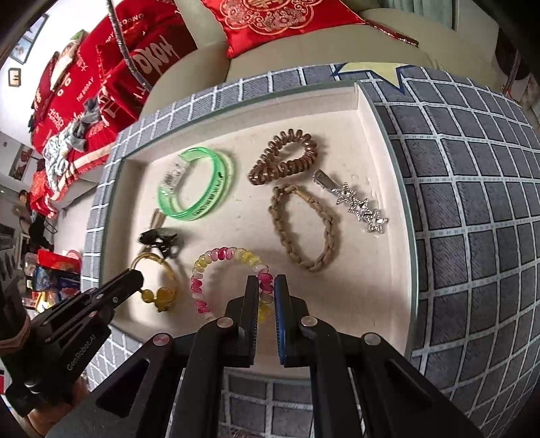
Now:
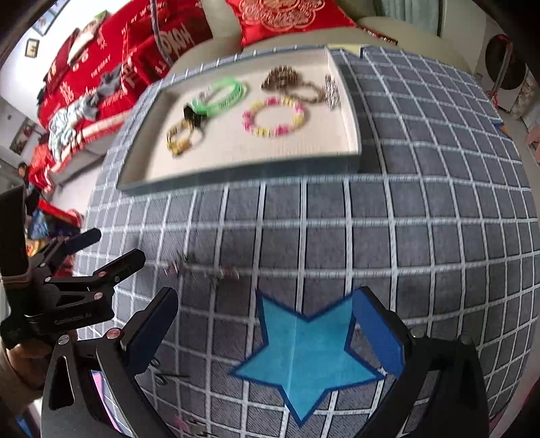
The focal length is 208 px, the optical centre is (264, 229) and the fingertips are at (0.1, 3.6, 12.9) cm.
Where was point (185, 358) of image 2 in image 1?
out of view
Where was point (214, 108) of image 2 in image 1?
[188, 217]
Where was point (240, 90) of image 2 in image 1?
[222, 175]
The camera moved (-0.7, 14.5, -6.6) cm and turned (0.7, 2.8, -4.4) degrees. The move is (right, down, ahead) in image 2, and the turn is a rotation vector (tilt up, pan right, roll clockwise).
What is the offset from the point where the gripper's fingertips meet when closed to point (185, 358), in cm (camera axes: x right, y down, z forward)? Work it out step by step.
Same point in image 1: out of view, so can't triangulate
Depth by eye ≈ 17.0 cm
Right of the camera ≈ -8.0 cm
Down from the camera ≈ 13.0 cm
Offset = (right, down, depth) - fingertips = (-8.0, 13.0, 17.0) - (0.1, 3.6, 12.9) = (-8.1, 9.4, 4.1) cm
Would closing now pinch that exact spot? no
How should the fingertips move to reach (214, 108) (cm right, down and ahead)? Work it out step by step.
Same point in image 1: (188, 217)
Lens distortion: too large to triangulate
Depth by eye ≈ 23.6 cm
Right of the camera ≈ -6.6 cm
Down from the camera ≈ -16.1 cm
Offset = (right, down, depth) - fingertips = (-6.6, -16.1, 23.6) - (0.1, 3.6, 12.9) = (-6.7, -19.7, 10.7) cm
Would closing now pinch that exact spot? no
